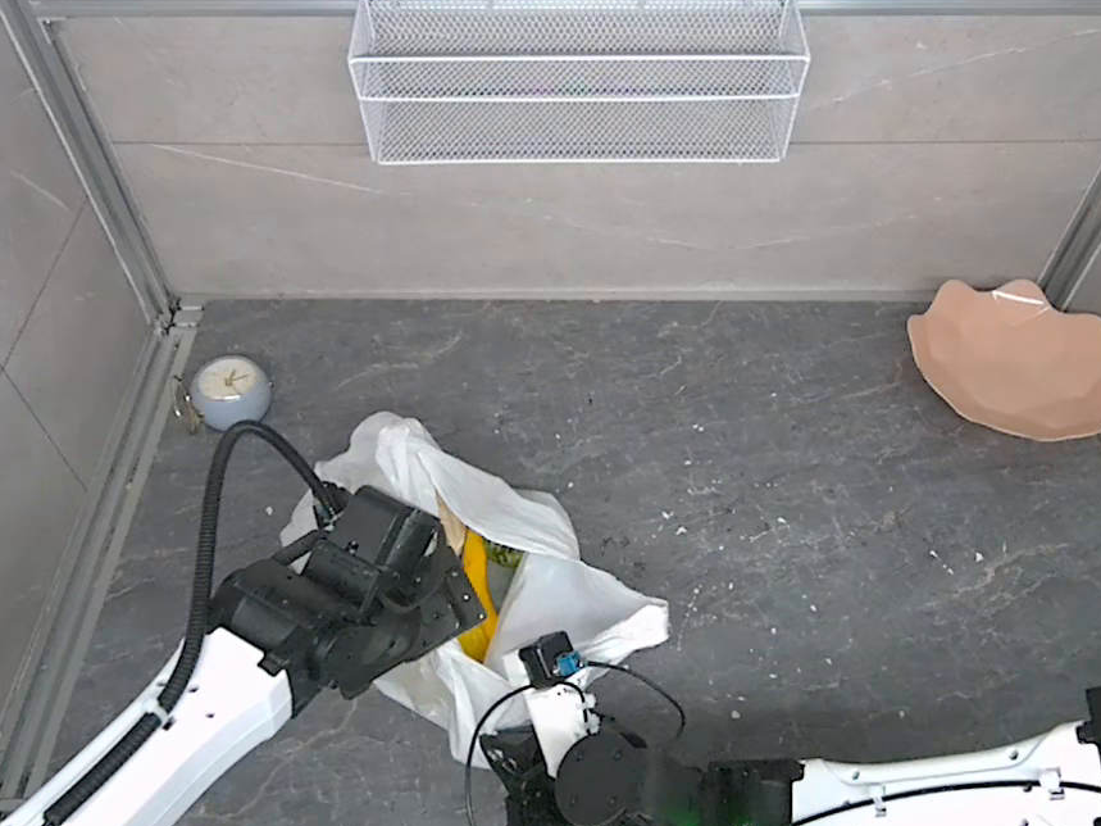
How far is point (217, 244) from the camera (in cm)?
119.8
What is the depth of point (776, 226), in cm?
117.6
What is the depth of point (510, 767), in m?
0.723
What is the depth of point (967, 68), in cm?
101.5
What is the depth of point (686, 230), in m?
1.187
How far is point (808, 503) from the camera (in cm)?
103.9
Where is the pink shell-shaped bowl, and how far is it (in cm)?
(1023, 366), 114.1 cm
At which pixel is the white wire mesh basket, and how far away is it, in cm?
(733, 89), 89.6 cm
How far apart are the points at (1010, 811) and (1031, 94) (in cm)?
83.0
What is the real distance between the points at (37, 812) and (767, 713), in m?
0.635
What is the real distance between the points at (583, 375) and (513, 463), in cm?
15.3
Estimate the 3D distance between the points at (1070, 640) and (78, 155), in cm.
117.8
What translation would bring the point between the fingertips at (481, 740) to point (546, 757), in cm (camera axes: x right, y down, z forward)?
5.4, -1.8, -7.6
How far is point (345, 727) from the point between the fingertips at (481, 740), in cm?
19.8
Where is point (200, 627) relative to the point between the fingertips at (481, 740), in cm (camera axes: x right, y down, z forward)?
-14.0, -14.7, -21.4
